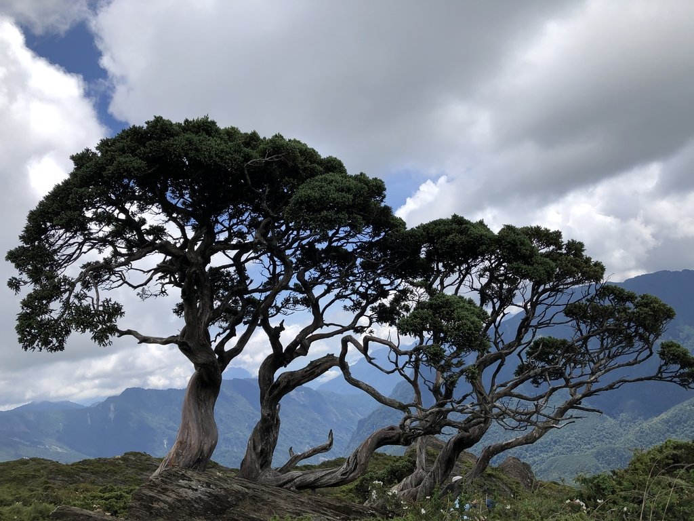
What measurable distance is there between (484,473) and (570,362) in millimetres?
9856

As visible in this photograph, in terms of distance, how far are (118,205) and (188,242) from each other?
3.20 metres

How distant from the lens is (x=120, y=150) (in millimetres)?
19375

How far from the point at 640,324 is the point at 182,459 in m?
23.2

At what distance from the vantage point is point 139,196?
20.4 m

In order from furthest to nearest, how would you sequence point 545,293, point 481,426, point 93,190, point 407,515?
point 545,293, point 481,426, point 93,190, point 407,515

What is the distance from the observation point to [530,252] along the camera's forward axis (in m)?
22.8

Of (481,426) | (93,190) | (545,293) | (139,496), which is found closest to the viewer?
(139,496)

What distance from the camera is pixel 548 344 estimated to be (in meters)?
28.0

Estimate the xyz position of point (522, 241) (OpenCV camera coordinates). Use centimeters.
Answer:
(792, -84, 2230)

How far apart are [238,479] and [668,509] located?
14118 mm

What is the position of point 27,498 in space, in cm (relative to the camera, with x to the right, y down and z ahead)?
(-1503, 1117, 2328)

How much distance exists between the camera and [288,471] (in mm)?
22078

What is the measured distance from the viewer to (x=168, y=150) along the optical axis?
1878 cm

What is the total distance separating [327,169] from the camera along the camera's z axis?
22641 millimetres

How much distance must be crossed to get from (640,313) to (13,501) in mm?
31295

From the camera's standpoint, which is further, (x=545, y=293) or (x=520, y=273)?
(x=545, y=293)

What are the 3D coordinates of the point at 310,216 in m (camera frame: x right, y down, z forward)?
(-1.44, -1.70, 19.30)

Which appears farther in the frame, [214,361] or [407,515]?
[214,361]

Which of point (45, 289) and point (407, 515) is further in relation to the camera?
point (45, 289)

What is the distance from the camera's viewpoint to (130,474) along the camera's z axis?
1299 inches

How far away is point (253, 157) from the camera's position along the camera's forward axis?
794 inches

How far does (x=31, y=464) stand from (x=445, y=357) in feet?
109
